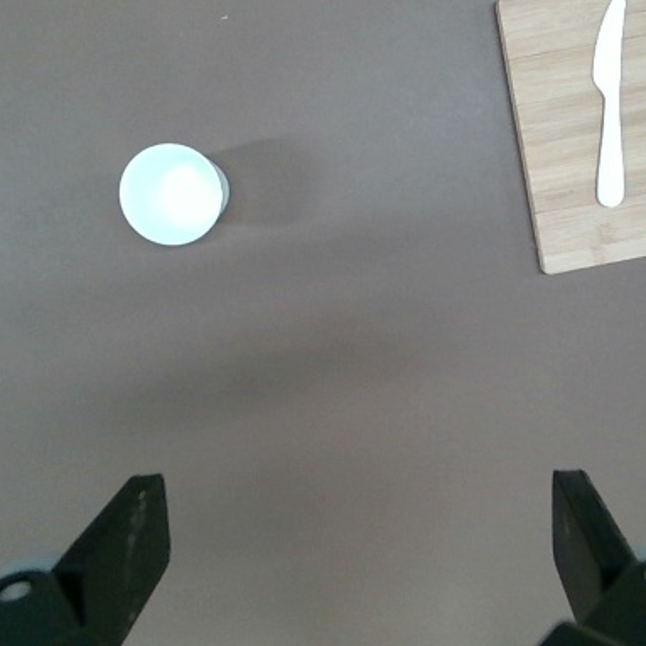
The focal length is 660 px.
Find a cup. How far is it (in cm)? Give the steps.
Location: (174, 191)
Edge pixels: (134, 156), (208, 230)
Size in pixels = √((208 − 134)² + (230 − 156)²) = 105 px
Physical size ≈ 7.8 cm
Depth = focal length × physical size / size in pixels = 660 × 7.8 / 105 = 49.0 cm
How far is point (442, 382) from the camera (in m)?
0.593
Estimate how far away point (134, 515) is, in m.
0.131
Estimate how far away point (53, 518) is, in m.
0.606
